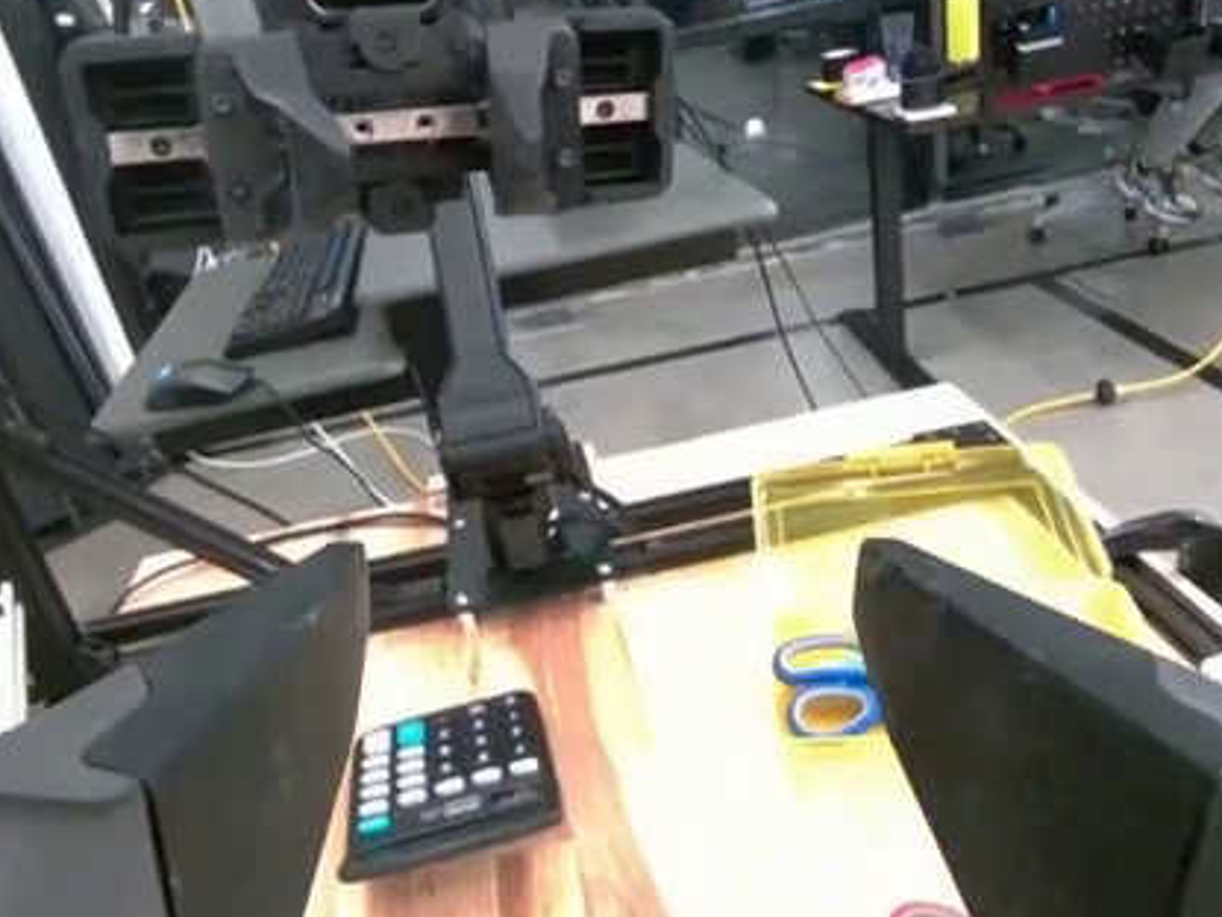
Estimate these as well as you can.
how wide the calculator is? Measure in millimeters. Just the number.
Answer:
112
How far away does the scissors at (818,659) sit from the point where this was shot? Measure in millimeters. Just the number.
Answer:
573
What is the true 3D distance from the scissors at (818,659) to the calculator at (450,768)? Measure in millimeters. Just the number.
Answer:
227
